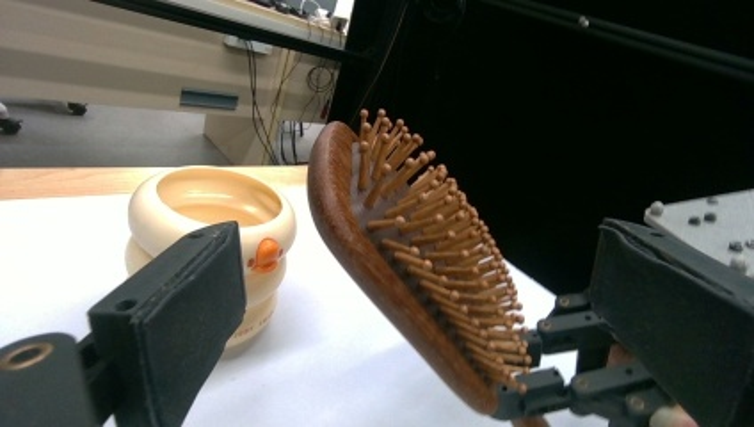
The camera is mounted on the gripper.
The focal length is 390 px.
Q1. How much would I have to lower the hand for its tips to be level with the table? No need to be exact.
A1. approximately 0.18 metres

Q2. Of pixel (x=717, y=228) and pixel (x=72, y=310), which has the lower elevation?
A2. pixel (x=72, y=310)

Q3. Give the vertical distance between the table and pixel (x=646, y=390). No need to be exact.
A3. approximately 0.13 metres

